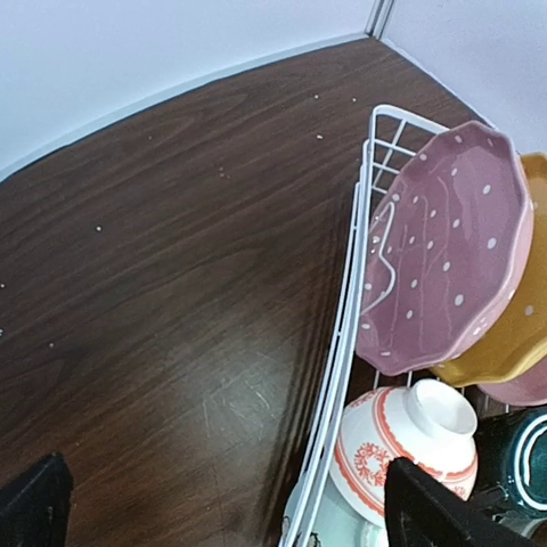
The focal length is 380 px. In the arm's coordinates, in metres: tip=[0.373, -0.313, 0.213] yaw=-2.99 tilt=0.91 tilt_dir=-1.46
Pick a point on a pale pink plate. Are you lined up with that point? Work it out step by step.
Pale pink plate: at (449, 236)
Where the gripper would land, going straight down: (212, 475)
Gap right in the picture ≈ 0.142 m
Gap up in the picture ≈ 0.129 m
Picture right, in the arm's axes = (cos(yaw), sin(yaw)) = (cos(-2.99), sin(-2.99)) = (-0.989, -0.151)
Picture up, in the arm's axes = (-sin(yaw), cos(yaw)) = (0.151, -0.989)
Move = gap right · picture right + gap up · picture up = 0.142 · (-0.989, -0.151) + 0.129 · (0.151, -0.989) = (-0.121, -0.149) m
New position = tip + move = (0.373, -0.313) + (-0.121, -0.149) = (0.252, -0.462) m
Length of the move = √((-0.121)² + (-0.149)²) = 0.192 m
Lined up (within 0.02 m)? 0.192 ≥ 0.02, so no
